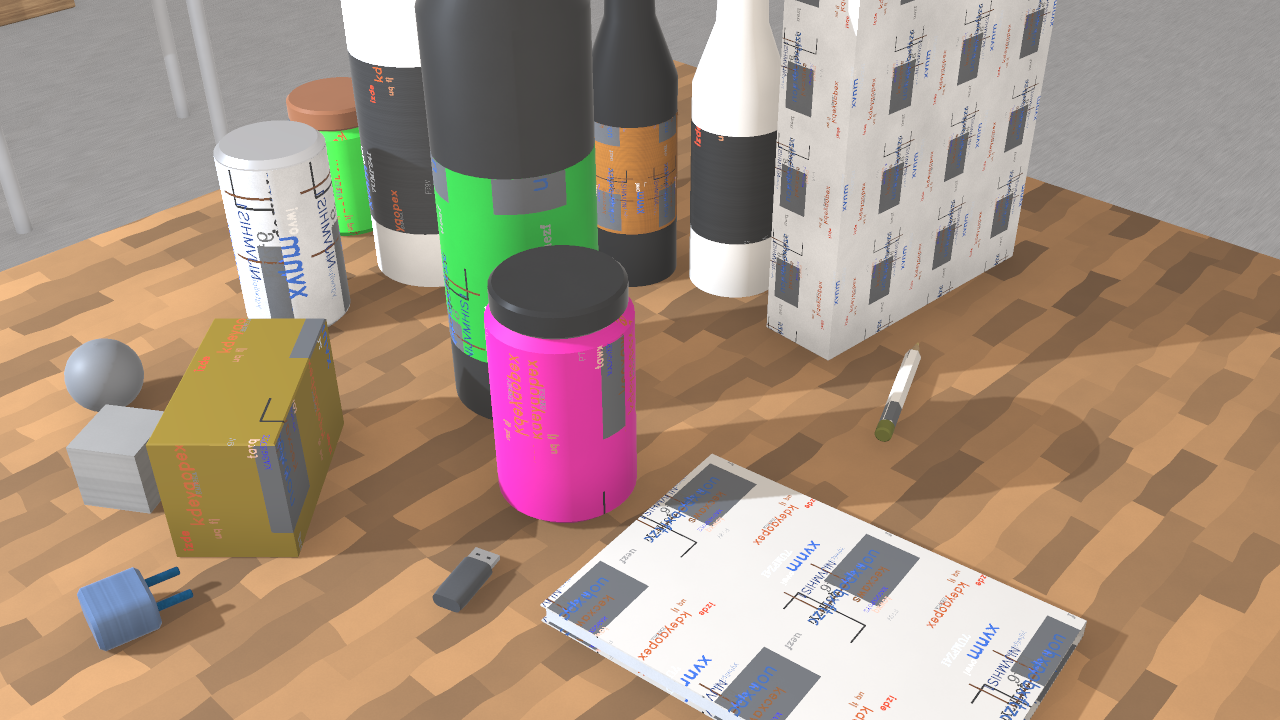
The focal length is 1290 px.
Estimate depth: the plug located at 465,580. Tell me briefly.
24.5 inches, roughly.

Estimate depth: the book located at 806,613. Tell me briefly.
23.6 inches, roughly.

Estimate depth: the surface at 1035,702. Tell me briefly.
22.3 inches, roughly.

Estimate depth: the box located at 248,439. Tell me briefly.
24.1 inches, roughly.

